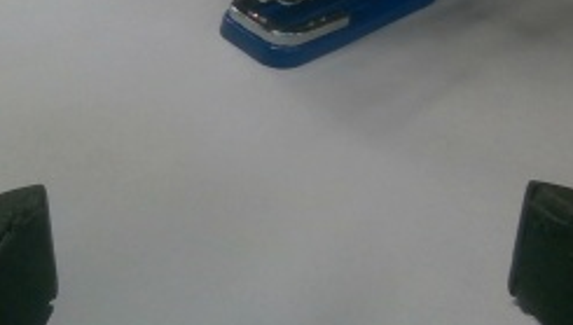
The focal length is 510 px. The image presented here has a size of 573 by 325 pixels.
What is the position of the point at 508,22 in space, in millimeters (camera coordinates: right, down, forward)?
(129, -82, 314)

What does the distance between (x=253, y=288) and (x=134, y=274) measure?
39 millimetres

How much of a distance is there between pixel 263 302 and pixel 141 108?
111 mm

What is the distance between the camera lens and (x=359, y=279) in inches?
6.71

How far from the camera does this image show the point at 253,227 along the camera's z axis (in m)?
0.18

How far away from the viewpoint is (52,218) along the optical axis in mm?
175

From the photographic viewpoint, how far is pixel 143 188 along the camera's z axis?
0.623 ft

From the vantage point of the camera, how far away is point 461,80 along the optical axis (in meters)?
0.26

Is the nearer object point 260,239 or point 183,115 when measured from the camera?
point 260,239

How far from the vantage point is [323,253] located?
0.581 ft

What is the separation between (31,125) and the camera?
0.21 metres

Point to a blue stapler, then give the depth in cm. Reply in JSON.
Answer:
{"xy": [333, 12], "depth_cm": 27.0}

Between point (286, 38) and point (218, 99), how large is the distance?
4.8cm

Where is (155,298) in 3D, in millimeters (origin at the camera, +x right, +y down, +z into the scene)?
(-42, 43, 157)

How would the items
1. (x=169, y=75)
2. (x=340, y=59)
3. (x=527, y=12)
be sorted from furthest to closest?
(x=527, y=12) > (x=340, y=59) > (x=169, y=75)

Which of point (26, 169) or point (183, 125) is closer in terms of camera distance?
point (26, 169)

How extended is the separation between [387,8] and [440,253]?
163 mm

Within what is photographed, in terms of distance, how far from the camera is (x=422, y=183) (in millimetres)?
207
